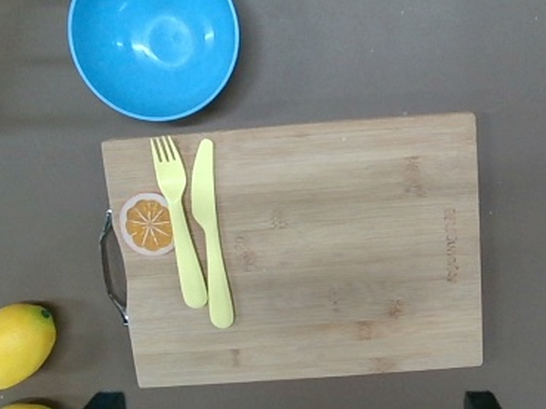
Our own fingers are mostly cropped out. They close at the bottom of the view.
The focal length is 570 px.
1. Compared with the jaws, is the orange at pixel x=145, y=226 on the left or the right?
left
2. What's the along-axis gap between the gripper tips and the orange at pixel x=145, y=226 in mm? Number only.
348
